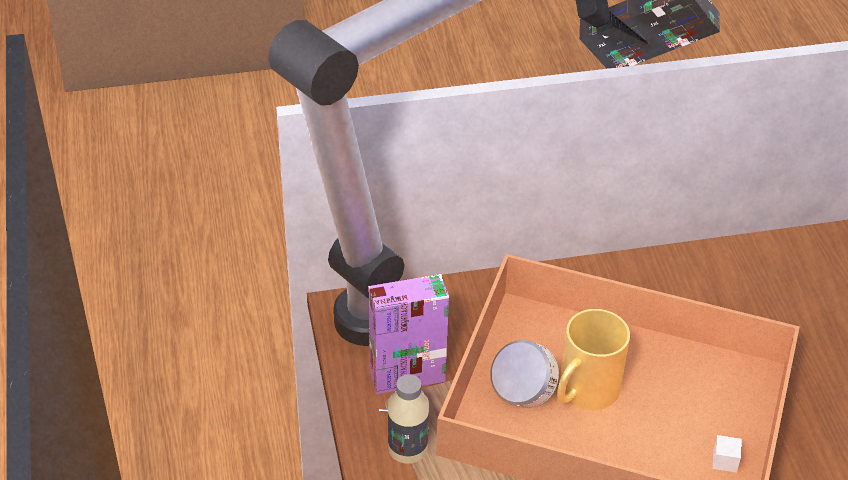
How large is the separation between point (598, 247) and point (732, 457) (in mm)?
579

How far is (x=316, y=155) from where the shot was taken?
5.618 ft

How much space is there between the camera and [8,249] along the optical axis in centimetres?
140.9

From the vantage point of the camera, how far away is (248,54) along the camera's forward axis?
11.601 ft

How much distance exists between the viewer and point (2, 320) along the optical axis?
2.99 meters

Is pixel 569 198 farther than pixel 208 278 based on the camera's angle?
No

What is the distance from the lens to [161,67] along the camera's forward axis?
351.1 centimetres

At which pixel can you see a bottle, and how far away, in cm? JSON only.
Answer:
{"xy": [408, 421], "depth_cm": 176.4}

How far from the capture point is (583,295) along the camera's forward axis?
1.98 metres

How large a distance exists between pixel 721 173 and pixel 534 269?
43.3 cm

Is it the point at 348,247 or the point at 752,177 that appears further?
the point at 752,177

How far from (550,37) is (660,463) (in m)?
2.03

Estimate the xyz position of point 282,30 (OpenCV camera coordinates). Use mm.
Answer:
(-156, -231, 1601)

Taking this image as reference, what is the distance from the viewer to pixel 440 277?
5.979 feet

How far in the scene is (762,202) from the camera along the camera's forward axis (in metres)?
2.31

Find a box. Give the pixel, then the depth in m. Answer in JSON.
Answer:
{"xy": [653, 27], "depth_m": 2.054}

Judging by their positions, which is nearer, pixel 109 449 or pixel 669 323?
pixel 669 323

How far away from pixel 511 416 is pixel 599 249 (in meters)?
0.51

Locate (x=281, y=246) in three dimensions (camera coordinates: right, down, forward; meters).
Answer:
(-0.309, 0.014, 3.152)
